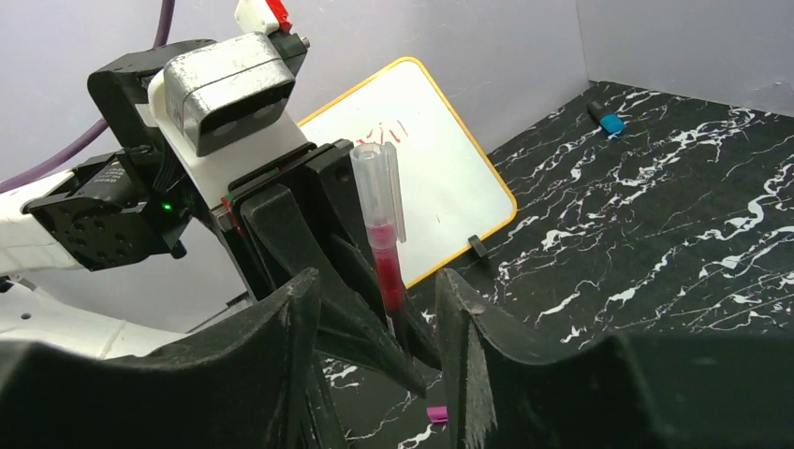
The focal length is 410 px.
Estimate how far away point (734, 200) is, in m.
0.473
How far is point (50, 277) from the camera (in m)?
0.598
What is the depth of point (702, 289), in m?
0.413
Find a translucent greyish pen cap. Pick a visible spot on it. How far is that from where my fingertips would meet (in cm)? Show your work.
Where the fingertips would meet: at (376, 276), depth ≈ 14.9 cm
Translucent greyish pen cap: at (373, 158), depth ≈ 13.3 cm
Ahead = object depth − fingertip depth = 13.3 − 14.9 = -1.6 cm
Right of the fingertips ≈ 0.0 cm
Down from the fingertips ≈ -4.0 cm
Distance = √(ahead² + right² + down²) = √((-1.6)² + 0.0² + (-4.0)²) = 4.3 cm
